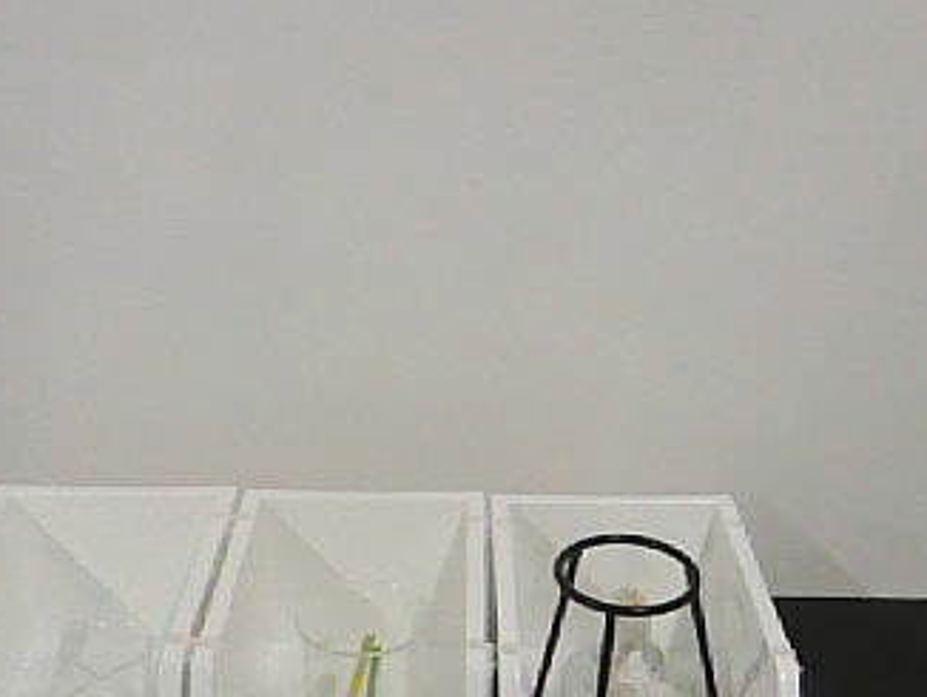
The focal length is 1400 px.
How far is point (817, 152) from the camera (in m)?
0.861
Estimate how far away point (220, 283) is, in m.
0.901
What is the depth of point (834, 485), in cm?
94.9
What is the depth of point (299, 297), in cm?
90.4
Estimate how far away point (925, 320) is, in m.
0.906
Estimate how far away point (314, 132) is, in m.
0.861
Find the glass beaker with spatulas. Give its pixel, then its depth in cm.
(359, 695), 81.7 cm
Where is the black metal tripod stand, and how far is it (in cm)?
(683, 601), 90.0 cm
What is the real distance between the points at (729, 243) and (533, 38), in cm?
17.7
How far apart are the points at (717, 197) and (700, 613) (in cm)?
26.4
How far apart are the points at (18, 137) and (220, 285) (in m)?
0.152
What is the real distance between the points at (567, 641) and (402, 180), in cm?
31.2
